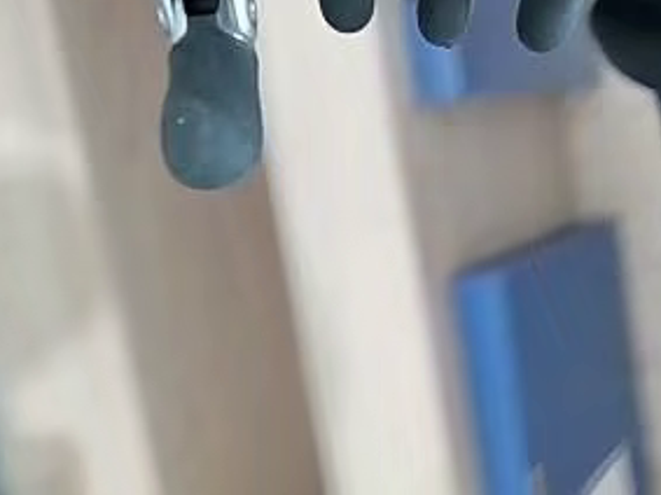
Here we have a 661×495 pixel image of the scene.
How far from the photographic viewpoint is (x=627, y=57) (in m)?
0.061

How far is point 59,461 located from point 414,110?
1.488 ft

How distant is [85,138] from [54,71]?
0.209 ft

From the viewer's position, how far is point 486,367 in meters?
0.452

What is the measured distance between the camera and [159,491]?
0.726 metres

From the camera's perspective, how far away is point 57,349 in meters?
0.660

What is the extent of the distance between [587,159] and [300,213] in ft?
1.105

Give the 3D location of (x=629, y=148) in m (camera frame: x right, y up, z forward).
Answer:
(0.248, 0.083, 0.581)

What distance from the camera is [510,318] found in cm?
45.8

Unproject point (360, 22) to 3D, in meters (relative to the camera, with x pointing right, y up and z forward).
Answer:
(0.008, 0.059, 0.186)

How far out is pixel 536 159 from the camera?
1.721 ft

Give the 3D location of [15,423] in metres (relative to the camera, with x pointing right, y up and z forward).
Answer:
(-0.257, -0.144, 0.638)

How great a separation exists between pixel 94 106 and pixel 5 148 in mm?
88

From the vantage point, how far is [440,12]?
0.168 metres

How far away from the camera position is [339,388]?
1.236ft

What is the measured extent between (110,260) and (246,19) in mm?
600

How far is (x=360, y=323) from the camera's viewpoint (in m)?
0.380
